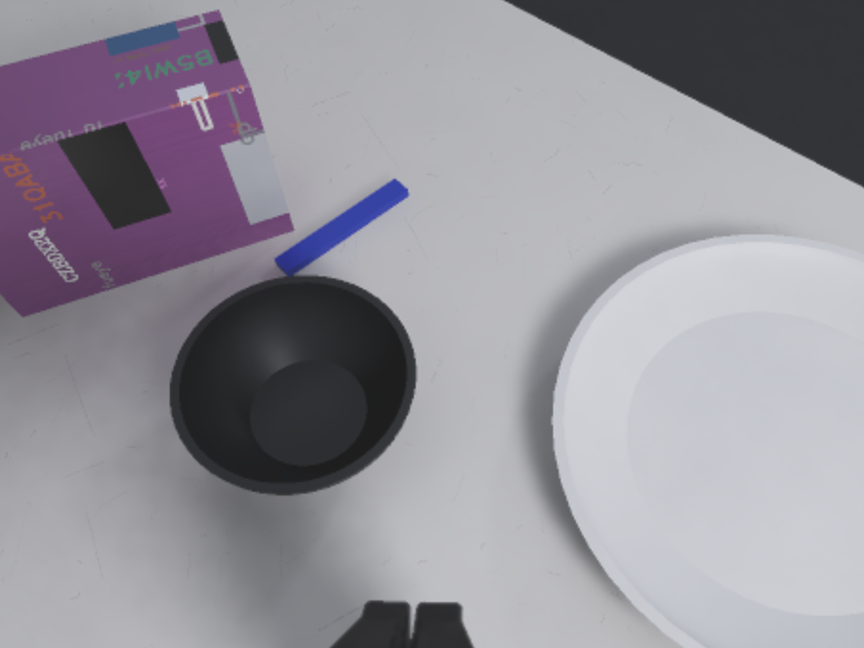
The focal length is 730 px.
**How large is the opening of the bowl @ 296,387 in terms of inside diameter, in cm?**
9.4

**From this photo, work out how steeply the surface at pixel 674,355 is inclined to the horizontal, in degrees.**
0

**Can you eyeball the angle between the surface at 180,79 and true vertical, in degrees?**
90

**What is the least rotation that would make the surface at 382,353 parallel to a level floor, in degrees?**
59

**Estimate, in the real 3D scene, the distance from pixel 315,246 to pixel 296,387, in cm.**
7.9

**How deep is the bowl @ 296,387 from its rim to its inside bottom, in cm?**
3.4

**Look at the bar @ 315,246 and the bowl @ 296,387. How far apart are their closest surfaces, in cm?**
3.7

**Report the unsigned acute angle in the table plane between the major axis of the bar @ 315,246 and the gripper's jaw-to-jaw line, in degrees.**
44

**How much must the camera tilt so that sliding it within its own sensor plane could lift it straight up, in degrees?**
58

